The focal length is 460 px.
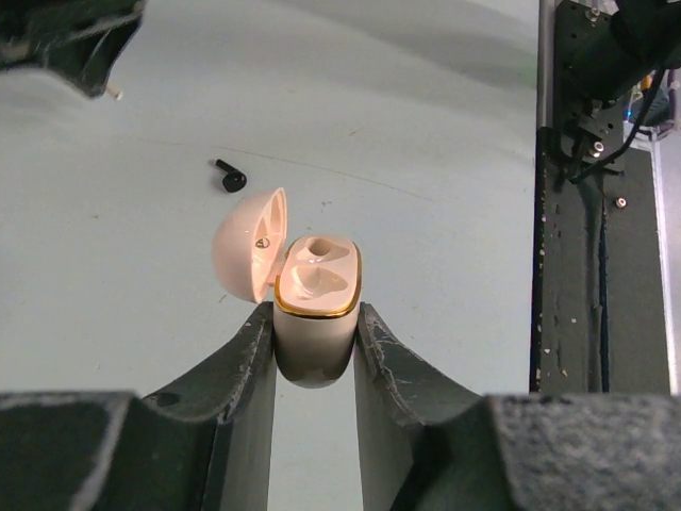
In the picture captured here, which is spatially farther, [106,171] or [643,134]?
[643,134]

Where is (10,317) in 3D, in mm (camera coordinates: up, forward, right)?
(-40, 284, -212)

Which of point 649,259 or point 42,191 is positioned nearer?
point 42,191

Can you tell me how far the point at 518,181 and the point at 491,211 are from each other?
45mm

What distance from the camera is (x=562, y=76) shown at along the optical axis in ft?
1.495

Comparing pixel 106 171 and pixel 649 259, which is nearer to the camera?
pixel 106 171

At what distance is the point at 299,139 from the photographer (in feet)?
1.233

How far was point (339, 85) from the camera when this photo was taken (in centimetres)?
40.3

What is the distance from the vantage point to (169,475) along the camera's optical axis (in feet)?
0.168

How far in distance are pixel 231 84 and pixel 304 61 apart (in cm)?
7.1

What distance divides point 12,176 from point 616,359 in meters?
0.482

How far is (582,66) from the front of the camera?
439mm

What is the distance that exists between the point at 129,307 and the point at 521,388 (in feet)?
0.968

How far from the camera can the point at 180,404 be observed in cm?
7.2

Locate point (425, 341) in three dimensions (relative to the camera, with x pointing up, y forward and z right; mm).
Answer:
(-65, 348, 63)

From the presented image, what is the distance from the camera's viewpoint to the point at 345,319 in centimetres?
11.4

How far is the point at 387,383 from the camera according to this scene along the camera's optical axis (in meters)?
0.085

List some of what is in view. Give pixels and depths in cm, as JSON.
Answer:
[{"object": "black earbud", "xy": [232, 178], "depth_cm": 34.4}, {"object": "cream charging case", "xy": [315, 346], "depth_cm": 11.5}]
